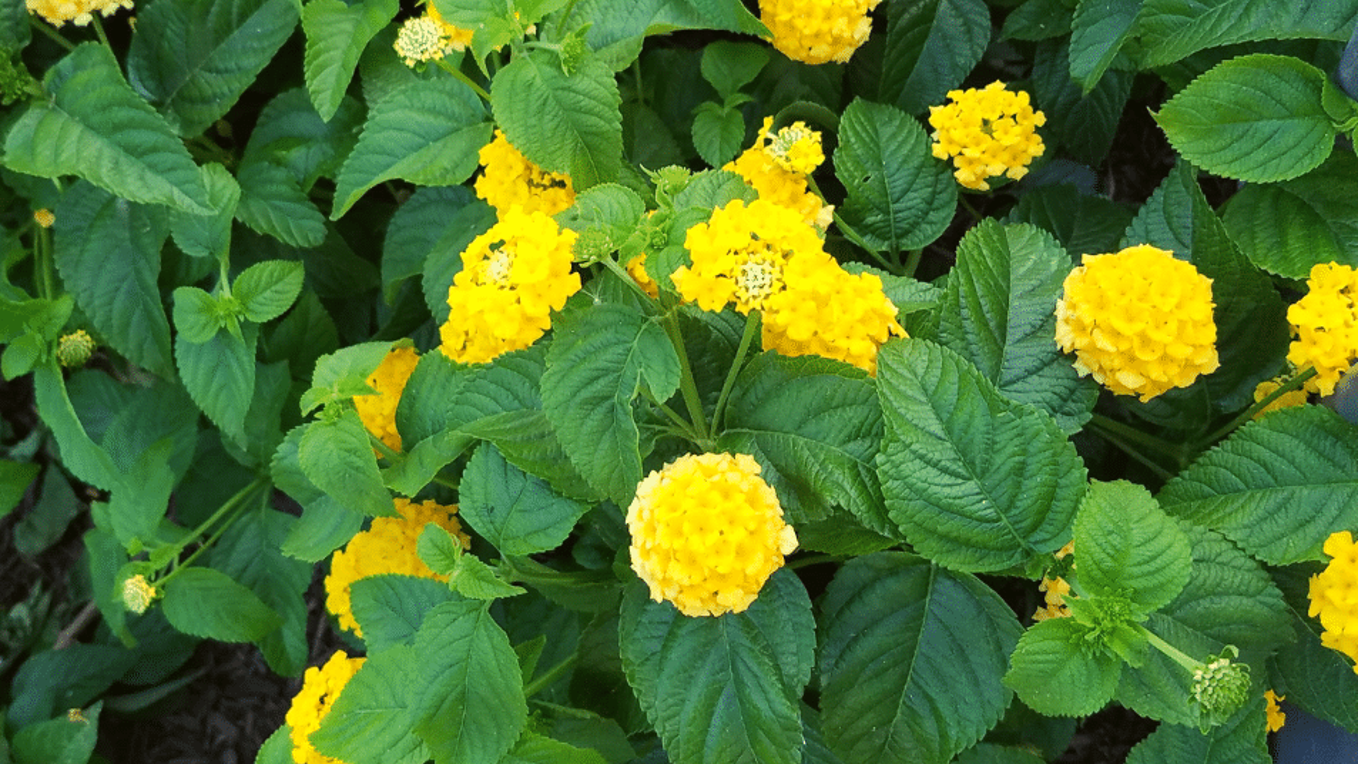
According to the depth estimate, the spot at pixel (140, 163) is 0.543 m from the camera.
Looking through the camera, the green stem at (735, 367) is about 0.424 m away.
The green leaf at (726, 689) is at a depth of 0.421 m.
